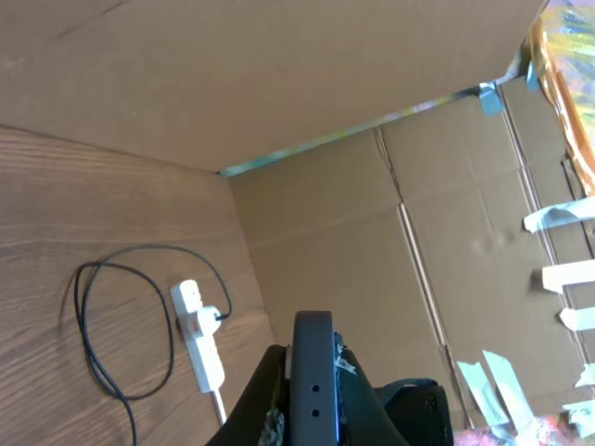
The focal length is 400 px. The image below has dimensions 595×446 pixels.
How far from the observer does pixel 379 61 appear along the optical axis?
647 millimetres

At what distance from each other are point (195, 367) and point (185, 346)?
44mm

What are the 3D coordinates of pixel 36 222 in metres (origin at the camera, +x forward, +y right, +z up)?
(0.531, -0.336, 0.001)

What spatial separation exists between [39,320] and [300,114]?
0.56m

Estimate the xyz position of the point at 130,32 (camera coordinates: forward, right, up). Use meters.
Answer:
(0.427, -0.174, 0.199)

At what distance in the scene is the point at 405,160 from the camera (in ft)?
3.33

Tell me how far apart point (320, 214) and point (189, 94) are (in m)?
0.56

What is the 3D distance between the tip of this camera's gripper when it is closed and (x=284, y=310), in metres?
1.03

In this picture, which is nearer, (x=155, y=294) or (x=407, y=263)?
(x=155, y=294)

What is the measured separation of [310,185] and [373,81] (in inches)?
15.82

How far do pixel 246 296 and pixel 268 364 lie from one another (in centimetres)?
97.8

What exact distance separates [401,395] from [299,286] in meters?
0.79

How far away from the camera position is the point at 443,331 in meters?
1.00

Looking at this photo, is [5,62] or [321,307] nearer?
[5,62]

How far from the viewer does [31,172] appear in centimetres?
54.7

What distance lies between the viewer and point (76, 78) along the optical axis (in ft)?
1.58

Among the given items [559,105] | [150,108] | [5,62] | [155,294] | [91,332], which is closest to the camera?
[5,62]

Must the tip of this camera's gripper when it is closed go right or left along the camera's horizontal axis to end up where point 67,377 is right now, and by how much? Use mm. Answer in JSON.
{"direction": "left", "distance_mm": 286}

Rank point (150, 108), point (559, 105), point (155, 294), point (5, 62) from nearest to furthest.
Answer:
point (5, 62) < point (150, 108) < point (155, 294) < point (559, 105)

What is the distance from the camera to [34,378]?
0.47m

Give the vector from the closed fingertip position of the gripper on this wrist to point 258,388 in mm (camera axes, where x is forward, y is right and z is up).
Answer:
(-24, -10, 5)

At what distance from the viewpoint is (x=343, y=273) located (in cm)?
106.2

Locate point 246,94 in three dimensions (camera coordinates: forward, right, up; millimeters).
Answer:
(649, -82, 205)

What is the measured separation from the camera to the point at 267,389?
0.07 meters

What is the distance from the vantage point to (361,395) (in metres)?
0.07

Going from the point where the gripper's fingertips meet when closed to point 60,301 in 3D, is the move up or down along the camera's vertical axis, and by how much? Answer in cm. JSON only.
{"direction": "down", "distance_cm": 6.7}

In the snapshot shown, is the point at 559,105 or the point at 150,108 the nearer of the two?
the point at 150,108
